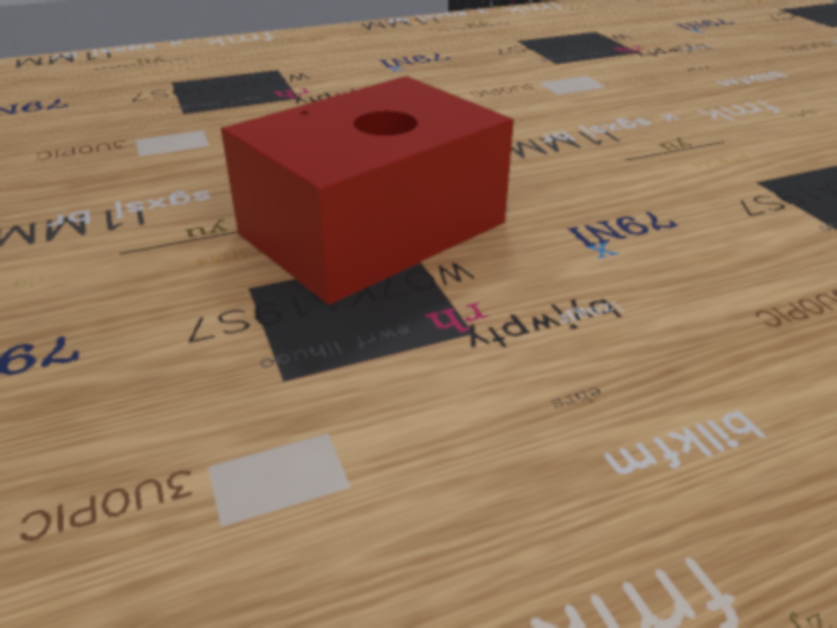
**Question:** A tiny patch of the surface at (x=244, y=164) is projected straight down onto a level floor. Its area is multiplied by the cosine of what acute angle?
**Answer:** 90 deg

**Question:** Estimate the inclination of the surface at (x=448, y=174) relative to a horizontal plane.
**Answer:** 90 deg

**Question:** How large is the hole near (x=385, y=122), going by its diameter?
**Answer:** 3.0cm

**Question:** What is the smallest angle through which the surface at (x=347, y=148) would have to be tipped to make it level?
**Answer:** 0 deg

